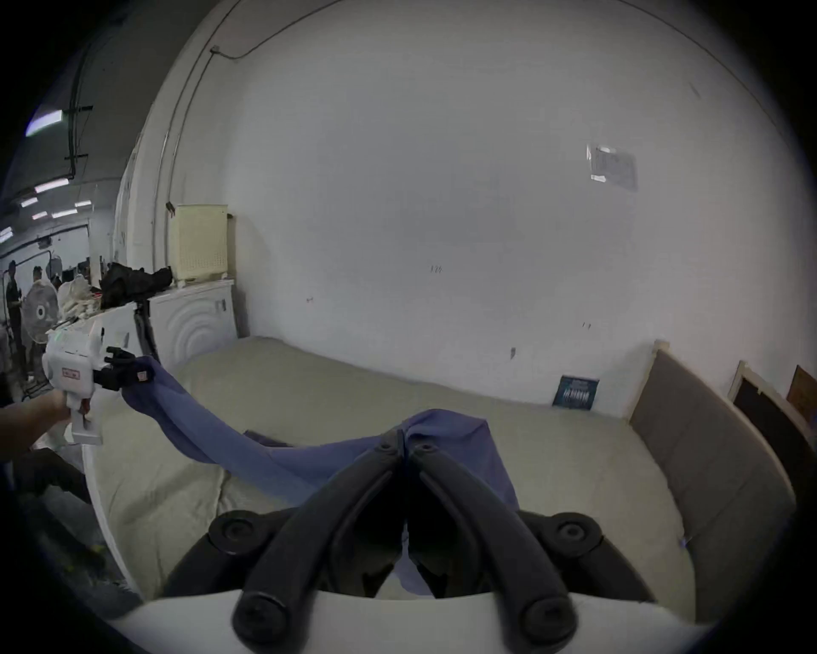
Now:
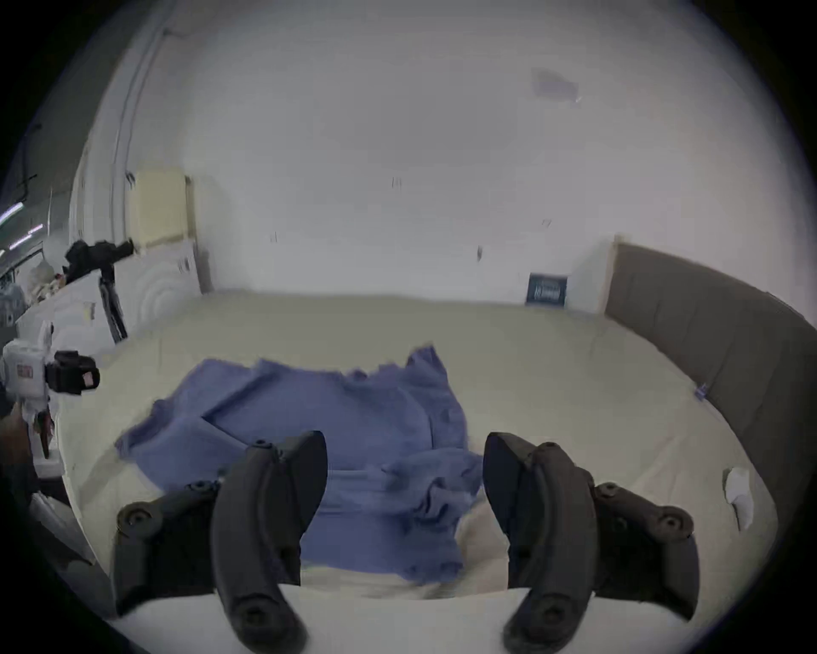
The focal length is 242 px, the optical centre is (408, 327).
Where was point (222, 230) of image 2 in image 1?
[262, 277]
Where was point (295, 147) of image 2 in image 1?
[337, 210]
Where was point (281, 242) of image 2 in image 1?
[317, 304]
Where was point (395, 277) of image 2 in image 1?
[424, 362]
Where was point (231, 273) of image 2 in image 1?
[267, 320]
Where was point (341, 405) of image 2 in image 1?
hidden
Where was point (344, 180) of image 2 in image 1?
[383, 255]
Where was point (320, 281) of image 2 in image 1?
[351, 351]
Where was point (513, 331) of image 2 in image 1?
[528, 448]
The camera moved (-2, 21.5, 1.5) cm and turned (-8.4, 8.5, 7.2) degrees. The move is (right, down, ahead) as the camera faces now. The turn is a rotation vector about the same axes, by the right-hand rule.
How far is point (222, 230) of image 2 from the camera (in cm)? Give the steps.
In image 1: (262, 277)
Lens distortion: too large to triangulate
Depth by eye ≈ 109.5 cm
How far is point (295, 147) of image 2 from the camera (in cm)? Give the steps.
In image 1: (337, 210)
Lens distortion: too large to triangulate
Depth by eye ≈ 86.2 cm
